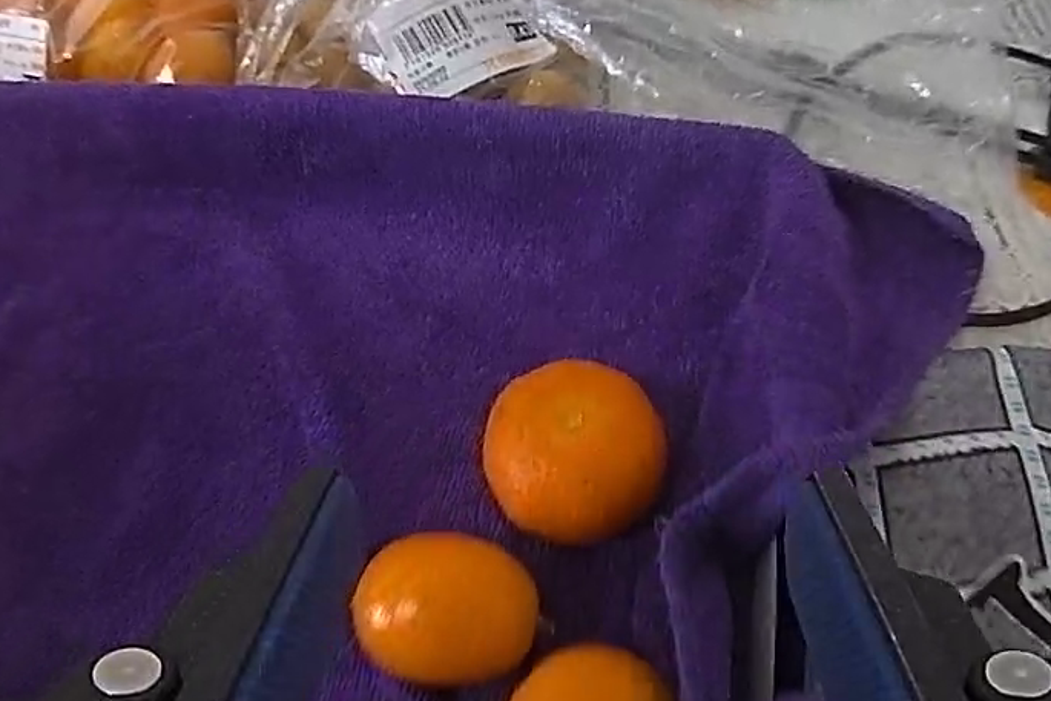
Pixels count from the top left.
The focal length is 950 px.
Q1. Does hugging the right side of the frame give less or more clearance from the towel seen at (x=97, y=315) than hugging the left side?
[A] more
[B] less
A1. A

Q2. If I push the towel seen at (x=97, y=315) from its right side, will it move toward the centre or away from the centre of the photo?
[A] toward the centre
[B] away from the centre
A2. B

